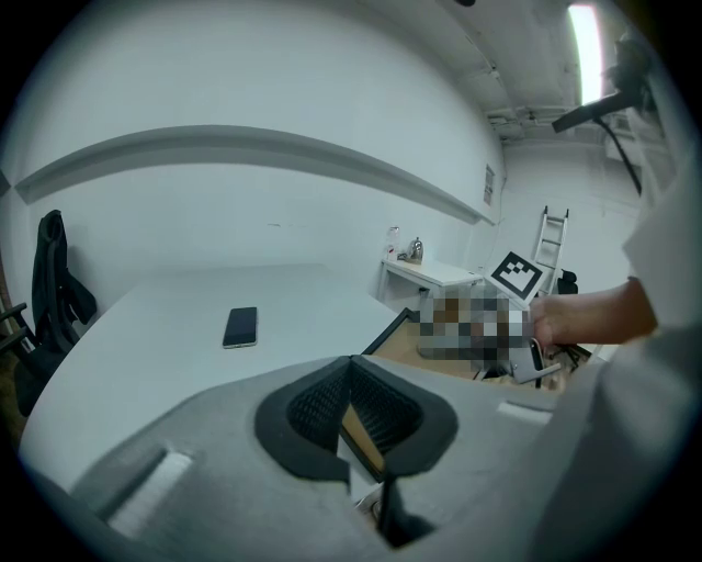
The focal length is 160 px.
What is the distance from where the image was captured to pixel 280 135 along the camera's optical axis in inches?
27.19

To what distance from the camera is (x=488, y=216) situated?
2.063 metres

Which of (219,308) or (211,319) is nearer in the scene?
(211,319)

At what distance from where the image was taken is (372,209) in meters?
1.227

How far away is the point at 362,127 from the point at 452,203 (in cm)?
142.4

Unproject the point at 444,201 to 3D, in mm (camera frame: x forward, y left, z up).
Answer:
(1614, -1049, 877)

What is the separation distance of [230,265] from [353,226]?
0.874 m

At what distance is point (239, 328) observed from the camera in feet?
1.216

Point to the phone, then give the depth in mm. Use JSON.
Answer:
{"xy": [239, 326], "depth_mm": 379}

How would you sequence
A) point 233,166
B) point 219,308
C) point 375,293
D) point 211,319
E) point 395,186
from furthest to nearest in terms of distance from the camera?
point 375,293 > point 395,186 > point 233,166 > point 219,308 > point 211,319

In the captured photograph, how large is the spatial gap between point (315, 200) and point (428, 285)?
3.103 feet

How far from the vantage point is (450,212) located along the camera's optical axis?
5.634 feet

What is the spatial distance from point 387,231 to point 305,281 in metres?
0.905

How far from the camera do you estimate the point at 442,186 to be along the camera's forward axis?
52.79 inches

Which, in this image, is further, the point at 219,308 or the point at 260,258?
the point at 260,258

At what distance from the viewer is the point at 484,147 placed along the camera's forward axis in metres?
1.554

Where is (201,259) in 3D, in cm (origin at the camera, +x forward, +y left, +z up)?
(78.3, 88.6, 11.9)

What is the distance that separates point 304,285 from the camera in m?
0.711
